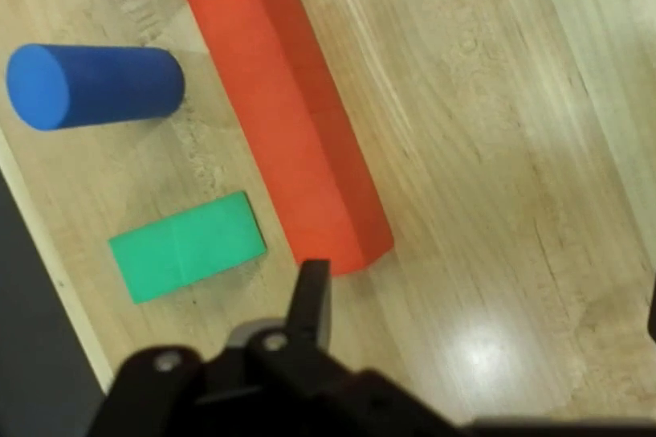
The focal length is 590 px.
the upright blue cylinder located at (95, 86) distance from lens (metres)	0.268
the long red block located at (287, 111) distance from lens (metres)	0.261
the green block located at (188, 247) distance from lens (metres)	0.314
